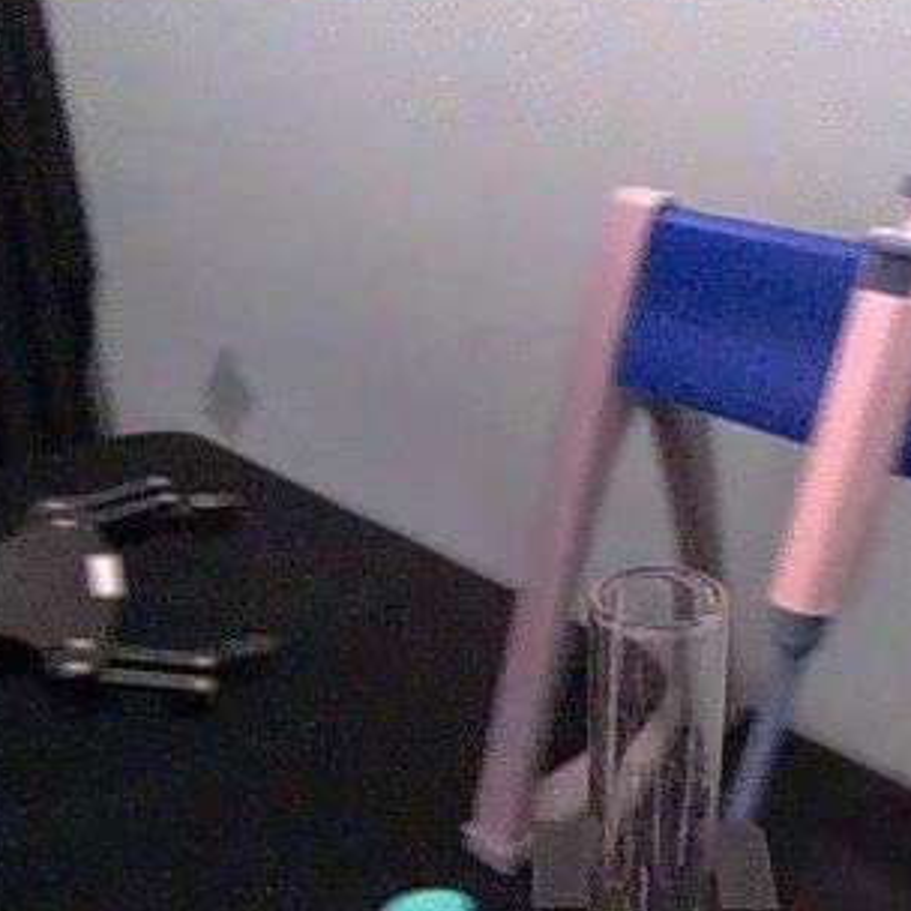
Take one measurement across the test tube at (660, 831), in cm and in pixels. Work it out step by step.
Physical size ≈ 1.4 cm
Edges: (598, 830), (712, 833)
Size in the image = √((712 - 598)² + (833 - 830)²) = 114 px
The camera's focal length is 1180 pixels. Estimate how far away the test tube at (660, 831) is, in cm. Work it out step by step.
Depth = focal length · physical size / size in the image = 1180 · 1.4 / 114 = 14.5 cm
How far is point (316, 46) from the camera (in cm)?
71.0
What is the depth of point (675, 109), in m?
0.549
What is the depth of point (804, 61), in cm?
49.7
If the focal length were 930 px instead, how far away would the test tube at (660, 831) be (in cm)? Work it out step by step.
Depth = focal length · physical size / size in the image = 930 · 1.4 / 114 = 11.4 cm
